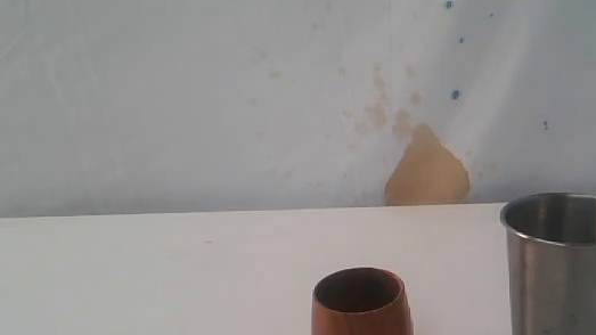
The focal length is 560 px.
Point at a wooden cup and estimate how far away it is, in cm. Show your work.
Location: (360, 321)
Endpoints: (311, 332), (409, 312)
Size in pixels = √((409 − 311)² + (332 − 312)²) = 100 px
Physical size ≈ 7.3 cm
Distance from the camera = focal length × physical size ÷ size in pixels = 560 × 7.3 ÷ 100 = 40.9 cm
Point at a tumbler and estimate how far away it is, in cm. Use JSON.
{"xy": [569, 288], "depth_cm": 35.7}
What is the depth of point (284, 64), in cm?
72.2
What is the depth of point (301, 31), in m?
0.70
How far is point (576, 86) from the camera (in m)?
0.70
